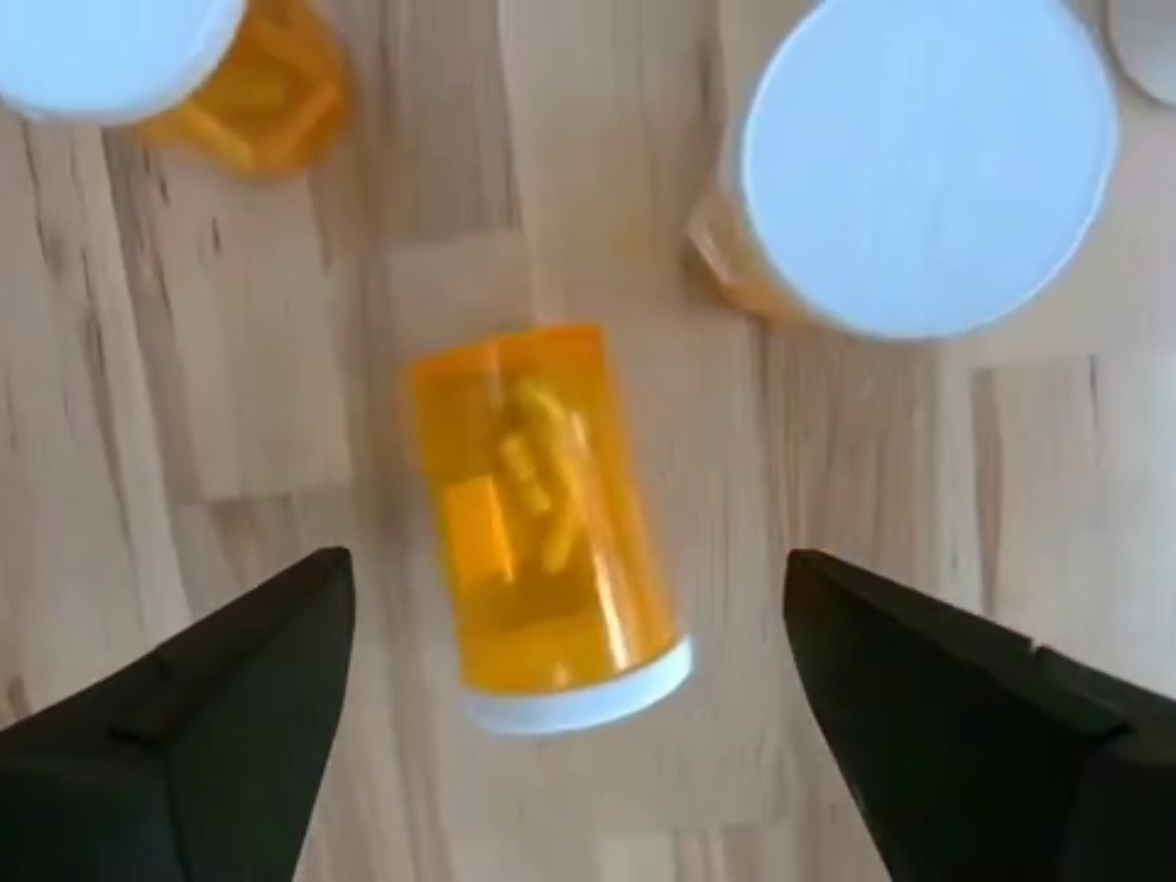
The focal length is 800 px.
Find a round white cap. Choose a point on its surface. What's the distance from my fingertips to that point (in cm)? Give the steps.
Where the fingertips would meet: pixel (578, 579), depth ≈ 10.9 cm
Round white cap: pixel (929, 131), depth ≈ 9.8 cm
Forward = object depth - fingertip depth = 9.8 - 10.9 = -1.1 cm
Right of the fingertips ≈ 4.3 cm
Down from the fingertips ≈ -5.7 cm
Straight-line distance = sqrt(forward^2 + right^2 + down^2) = sqrt((-1.1)^2 + 4.3^2 + (-5.7)^2) = 7.2 cm
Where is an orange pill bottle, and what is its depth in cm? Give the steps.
Pixel: (576, 650)
Edge pixels: (514, 336), (588, 726)
Size in pixels = sqrt((588 - 514)^2 + (726 - 336)^2) = 397 px
True size ≈ 6.7 cm
Depth = focal length * true size / size in pixels = 800 * 6.7 / 397 = 13.5 cm
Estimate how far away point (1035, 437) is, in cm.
16.4
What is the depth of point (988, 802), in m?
0.069
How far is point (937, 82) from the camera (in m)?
0.097
